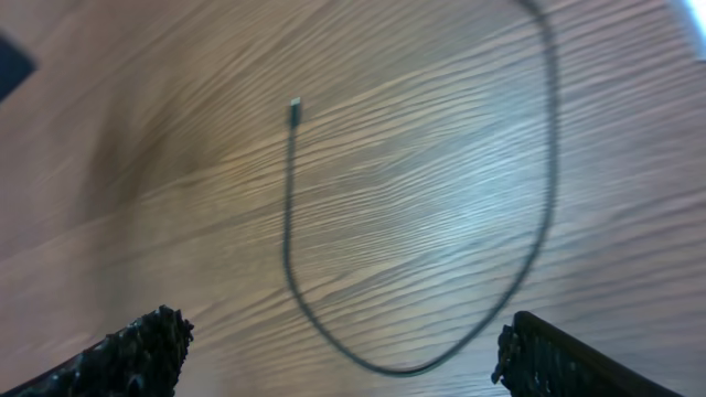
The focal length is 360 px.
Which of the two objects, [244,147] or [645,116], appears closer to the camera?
[645,116]

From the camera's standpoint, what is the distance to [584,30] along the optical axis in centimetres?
27.1

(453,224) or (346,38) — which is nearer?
(453,224)

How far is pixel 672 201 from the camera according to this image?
243 mm

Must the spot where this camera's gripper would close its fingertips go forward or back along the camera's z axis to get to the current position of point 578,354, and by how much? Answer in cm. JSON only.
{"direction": "back", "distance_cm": 2.6}

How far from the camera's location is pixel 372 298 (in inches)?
13.26

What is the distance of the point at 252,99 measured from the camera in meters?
0.414

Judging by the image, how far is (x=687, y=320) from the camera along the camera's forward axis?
9.32 inches

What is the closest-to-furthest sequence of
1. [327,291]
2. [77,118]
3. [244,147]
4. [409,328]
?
[409,328] → [327,291] → [244,147] → [77,118]

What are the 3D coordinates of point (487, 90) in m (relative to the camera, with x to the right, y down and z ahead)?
(0.116, -0.090, 0.300)

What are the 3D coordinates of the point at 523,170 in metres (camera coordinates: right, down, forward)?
(0.139, -0.022, 0.285)

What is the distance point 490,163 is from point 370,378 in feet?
0.733

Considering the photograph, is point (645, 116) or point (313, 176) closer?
point (645, 116)

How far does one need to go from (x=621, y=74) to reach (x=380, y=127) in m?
0.190

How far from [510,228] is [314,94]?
0.231 metres

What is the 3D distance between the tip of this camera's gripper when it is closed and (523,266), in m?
0.233

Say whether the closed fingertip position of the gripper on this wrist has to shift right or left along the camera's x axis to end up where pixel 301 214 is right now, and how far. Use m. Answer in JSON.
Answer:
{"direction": "left", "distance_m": 0.050}

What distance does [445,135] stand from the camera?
314 mm

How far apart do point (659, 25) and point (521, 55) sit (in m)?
0.088

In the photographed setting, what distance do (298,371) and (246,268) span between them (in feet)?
0.405

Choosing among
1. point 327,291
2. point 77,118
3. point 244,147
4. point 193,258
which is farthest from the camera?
point 77,118

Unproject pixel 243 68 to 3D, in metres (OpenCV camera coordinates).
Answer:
(-0.126, -0.152, 0.422)

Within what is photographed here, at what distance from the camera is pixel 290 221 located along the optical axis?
1.251ft

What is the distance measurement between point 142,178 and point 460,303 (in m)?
0.443

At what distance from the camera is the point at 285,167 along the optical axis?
1.274ft

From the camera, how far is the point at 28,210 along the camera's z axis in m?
0.632

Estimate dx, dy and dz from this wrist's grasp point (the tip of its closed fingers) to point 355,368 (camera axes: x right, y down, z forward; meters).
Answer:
(0.006, 0.129, 0.246)
